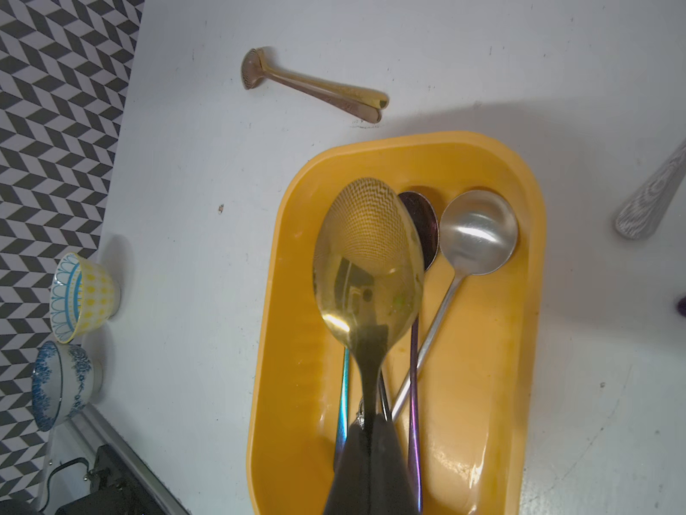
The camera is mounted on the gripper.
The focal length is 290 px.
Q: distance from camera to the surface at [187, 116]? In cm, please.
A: About 39.1cm from the camera.
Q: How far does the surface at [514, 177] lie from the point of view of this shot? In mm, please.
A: It's 144mm away.
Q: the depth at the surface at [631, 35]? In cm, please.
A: I'd say 16.9cm.
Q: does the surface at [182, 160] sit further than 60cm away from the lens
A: No
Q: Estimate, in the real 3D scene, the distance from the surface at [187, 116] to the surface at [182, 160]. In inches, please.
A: 2.2in
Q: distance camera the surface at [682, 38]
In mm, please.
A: The depth is 158mm.
